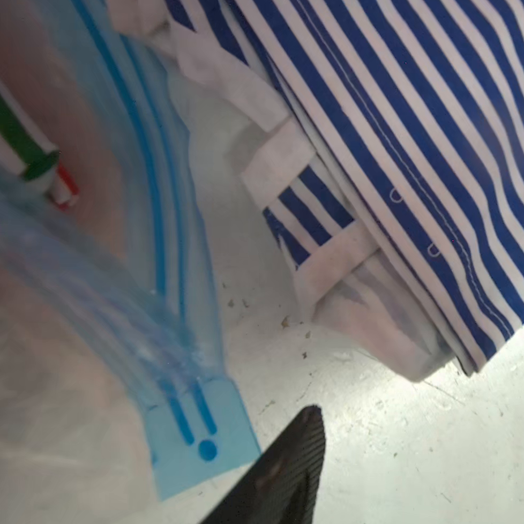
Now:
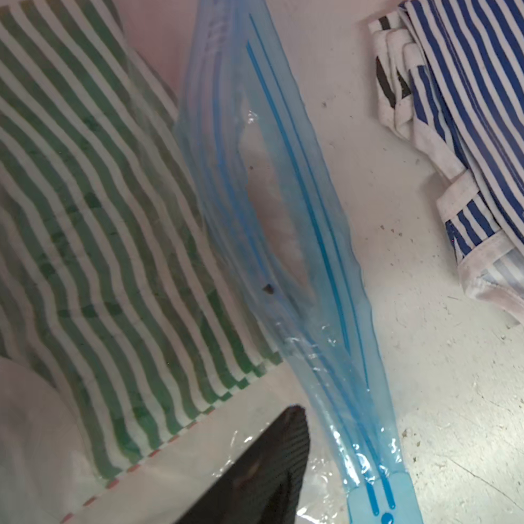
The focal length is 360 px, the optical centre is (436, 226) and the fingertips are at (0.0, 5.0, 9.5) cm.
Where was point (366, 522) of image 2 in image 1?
[177, 455]
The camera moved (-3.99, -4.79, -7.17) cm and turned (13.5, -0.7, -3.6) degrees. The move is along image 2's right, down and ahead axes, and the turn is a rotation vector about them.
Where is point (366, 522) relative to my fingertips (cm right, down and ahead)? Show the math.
In image 1: (177, 455)
Lens distortion: small
With the camera's turn undone = (177, 455) rotated by (-13.5, 0.7, 3.6) degrees = (112, 573)
Disparity in x = 112 - 366 = -254 px
Pixels from centre = 112 - 436 = -324 px
Depth = (focal length * move right - pixels from centre * move ahead) / disparity = (360 * (-3.99) - (-324) * (-7.17)) / (-254) = (-1436.4 - 2323.08) / (-254) = -3759.48 / (-254) = 14.8 cm
Right of the camera: about -2.9 cm
Down from the camera: about 11.4 cm
Offset = (right, down, depth) - fingertips = (-2.9, 11.4, 14.8) - (0.0, 5.0, 9.5) = (-2.9, 6.4, 5.3) cm
If I closed now, would that point be between the fingertips? no
